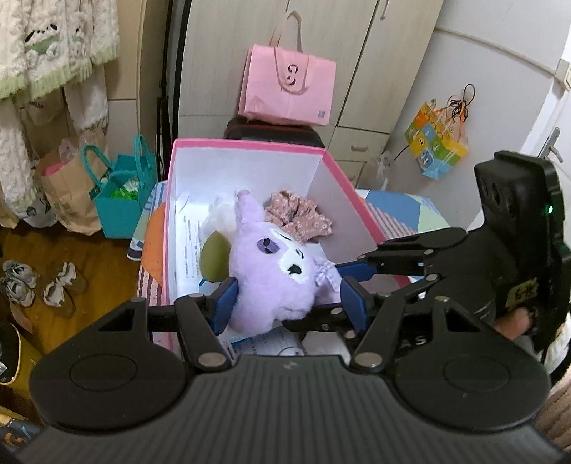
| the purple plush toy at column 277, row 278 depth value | 13.7 centimetres |
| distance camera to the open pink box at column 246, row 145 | 31.6 centimetres |
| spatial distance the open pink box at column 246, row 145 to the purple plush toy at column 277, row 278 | 22.3 centimetres |
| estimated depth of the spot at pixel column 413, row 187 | 113.4 centimetres |
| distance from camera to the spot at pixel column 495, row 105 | 67.3 centimetres |
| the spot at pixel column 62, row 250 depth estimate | 85.3 centimetres |
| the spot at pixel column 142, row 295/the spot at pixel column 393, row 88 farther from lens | the spot at pixel column 393, row 88 |
